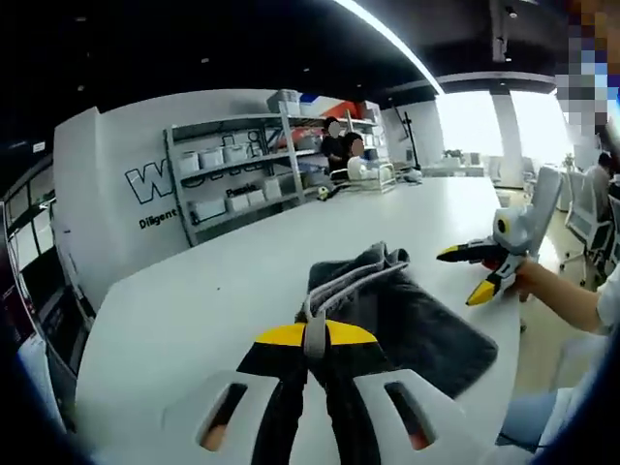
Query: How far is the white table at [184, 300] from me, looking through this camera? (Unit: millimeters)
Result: 433 millimeters
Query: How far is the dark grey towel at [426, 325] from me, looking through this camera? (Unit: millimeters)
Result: 226 millimeters
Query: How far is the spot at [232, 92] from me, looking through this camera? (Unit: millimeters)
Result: 2440 millimeters
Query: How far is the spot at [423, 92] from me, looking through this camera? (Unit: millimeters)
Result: 4017 millimeters
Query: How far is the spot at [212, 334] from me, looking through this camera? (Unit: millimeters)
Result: 305 millimeters
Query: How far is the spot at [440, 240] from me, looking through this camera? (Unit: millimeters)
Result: 473 millimeters
